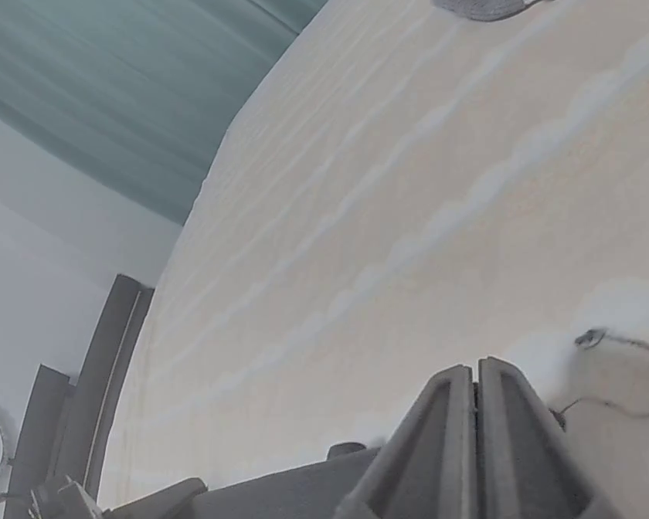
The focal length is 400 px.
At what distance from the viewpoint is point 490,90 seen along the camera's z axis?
17.8 cm

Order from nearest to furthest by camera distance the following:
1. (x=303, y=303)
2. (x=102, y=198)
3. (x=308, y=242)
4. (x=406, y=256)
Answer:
(x=406, y=256) < (x=303, y=303) < (x=308, y=242) < (x=102, y=198)

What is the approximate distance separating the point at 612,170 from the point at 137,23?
1946mm

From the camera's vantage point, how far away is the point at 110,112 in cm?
198.0

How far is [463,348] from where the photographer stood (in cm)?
14.0

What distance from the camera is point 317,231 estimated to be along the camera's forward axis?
30.1 centimetres

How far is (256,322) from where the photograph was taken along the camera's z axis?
0.340 metres

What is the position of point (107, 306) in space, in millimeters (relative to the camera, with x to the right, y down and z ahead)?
(-1243, 302, 2330)

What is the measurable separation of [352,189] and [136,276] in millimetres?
2455

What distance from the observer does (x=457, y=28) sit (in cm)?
23.8

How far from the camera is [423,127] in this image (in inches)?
8.76

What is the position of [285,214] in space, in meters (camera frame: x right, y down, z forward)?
(-0.037, -0.041, 0.387)

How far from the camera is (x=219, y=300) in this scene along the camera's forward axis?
1.554 ft

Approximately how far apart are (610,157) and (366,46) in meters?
0.374

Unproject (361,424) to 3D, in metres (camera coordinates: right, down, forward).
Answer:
(0.013, 0.072, 0.177)

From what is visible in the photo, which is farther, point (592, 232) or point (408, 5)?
point (408, 5)

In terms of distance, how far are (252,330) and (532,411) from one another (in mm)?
290

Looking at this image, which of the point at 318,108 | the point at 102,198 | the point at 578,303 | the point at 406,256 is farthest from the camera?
the point at 102,198

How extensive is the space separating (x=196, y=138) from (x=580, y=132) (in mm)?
2146

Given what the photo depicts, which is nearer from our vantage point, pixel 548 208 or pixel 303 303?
pixel 548 208

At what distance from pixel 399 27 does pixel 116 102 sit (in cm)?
200.9

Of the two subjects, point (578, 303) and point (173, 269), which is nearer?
point (578, 303)

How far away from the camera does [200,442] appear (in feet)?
1.191
